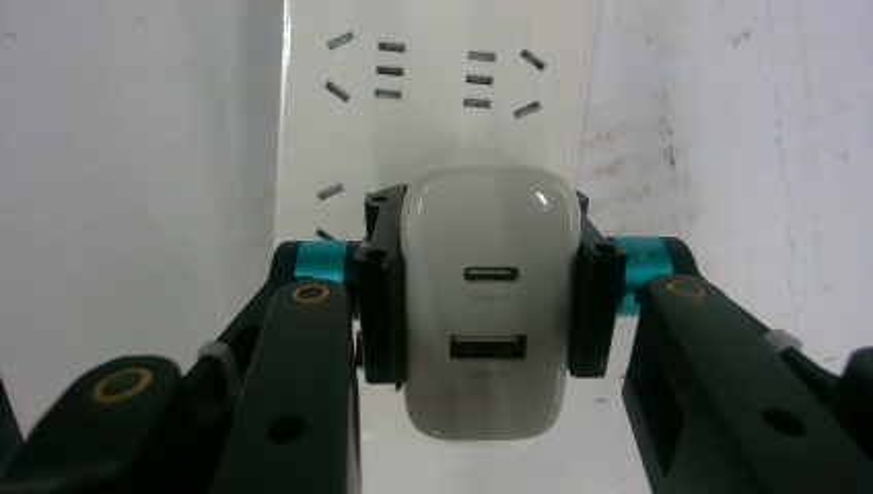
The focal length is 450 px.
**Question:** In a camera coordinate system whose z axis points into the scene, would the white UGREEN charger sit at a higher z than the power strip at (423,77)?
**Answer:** no

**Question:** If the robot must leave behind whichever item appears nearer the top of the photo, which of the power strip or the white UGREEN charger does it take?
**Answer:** the white UGREEN charger

